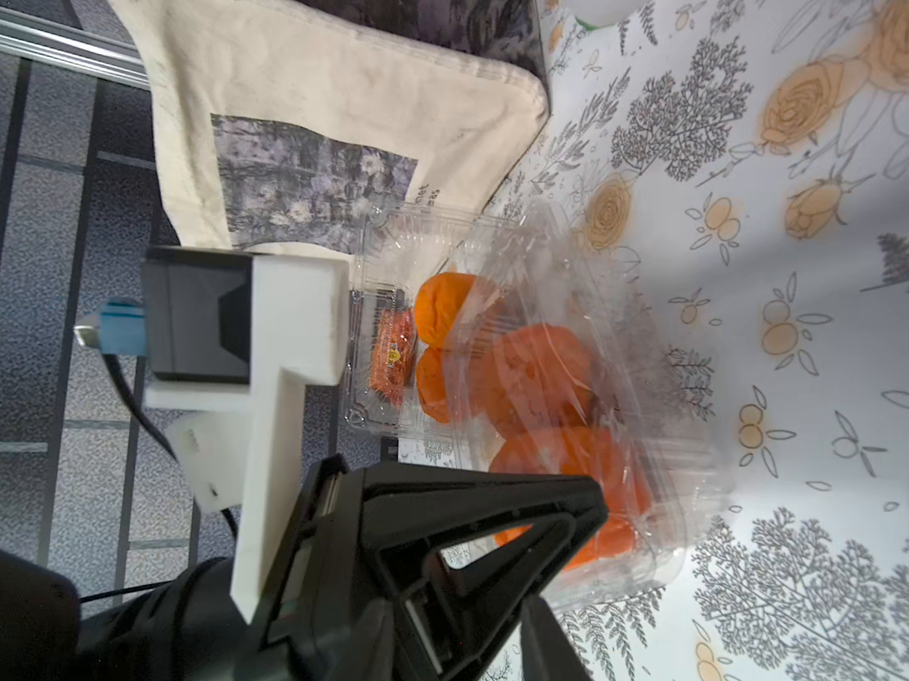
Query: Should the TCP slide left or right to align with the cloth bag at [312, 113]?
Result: Left.
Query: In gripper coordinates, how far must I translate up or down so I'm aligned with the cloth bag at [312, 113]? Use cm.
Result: 10.6 centimeters up.
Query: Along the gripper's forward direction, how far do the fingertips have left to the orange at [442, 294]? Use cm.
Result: 25.9 centimeters.
